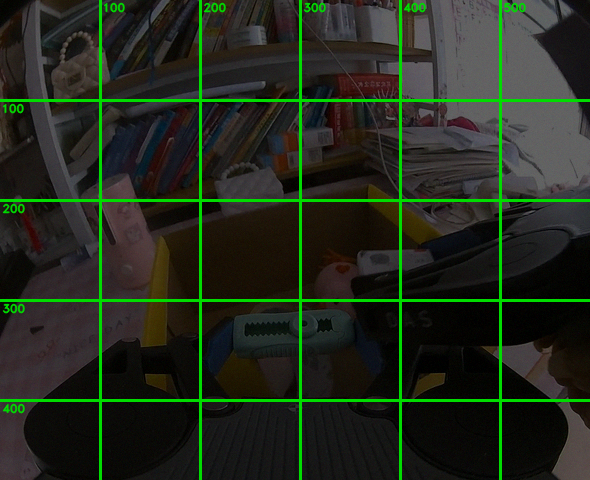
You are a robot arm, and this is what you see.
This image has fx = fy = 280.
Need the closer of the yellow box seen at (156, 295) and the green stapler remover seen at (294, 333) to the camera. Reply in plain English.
When the yellow box seen at (156, 295) and the green stapler remover seen at (294, 333) are compared by distance to the camera, the closer is the green stapler remover.
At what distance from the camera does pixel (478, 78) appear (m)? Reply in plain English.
The z-distance from the camera to pixel (478, 78) is 0.953 metres.
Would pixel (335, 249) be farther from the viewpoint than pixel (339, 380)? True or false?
true
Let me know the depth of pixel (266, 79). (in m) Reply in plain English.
The depth of pixel (266, 79) is 0.623 metres.
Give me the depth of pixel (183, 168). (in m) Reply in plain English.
The range from the camera to pixel (183, 168) is 0.589 metres.
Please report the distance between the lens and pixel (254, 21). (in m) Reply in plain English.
The estimated depth of pixel (254, 21) from the camera is 0.475 metres.
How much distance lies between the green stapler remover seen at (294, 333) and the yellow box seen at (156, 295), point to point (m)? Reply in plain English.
Measured point to point, the green stapler remover seen at (294, 333) and the yellow box seen at (156, 295) are 0.124 metres apart.
